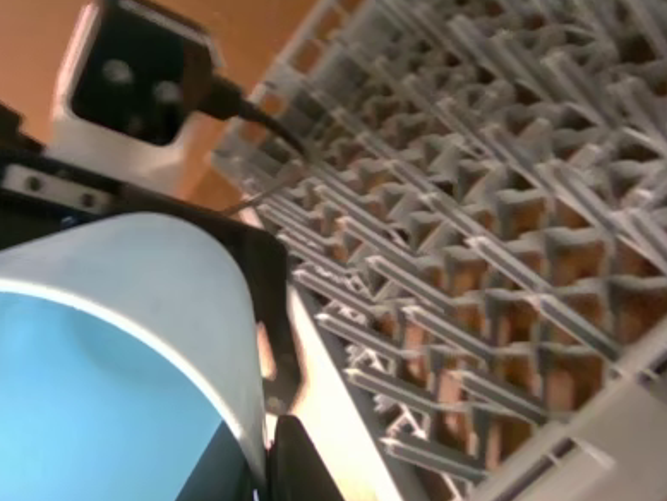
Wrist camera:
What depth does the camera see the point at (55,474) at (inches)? approximately 4.5 inches
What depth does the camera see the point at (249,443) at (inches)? approximately 3.0 inches
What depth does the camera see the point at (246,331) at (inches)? approximately 4.0 inches
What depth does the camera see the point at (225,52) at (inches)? approximately 30.5 inches
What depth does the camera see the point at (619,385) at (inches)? approximately 9.2 inches
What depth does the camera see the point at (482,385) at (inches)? approximately 12.9 inches
